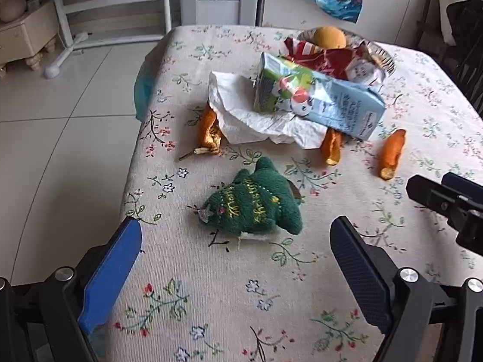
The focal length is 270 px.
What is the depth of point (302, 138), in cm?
21.3
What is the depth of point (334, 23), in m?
1.175
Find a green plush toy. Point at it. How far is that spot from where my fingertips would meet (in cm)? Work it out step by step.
Where the fingertips would meet: at (233, 217), depth ≈ 13.1 cm
Green plush toy: at (253, 206), depth ≈ 16.7 cm
Forward = object depth − fingertip depth = 16.7 − 13.1 = 3.6 cm
Right of the fingertips ≈ 1.3 cm
Down from the fingertips ≈ 0.2 cm
Distance = √(forward² + right² + down²) = √(3.6² + 1.3² + 0.2²) = 3.8 cm
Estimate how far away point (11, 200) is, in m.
0.622
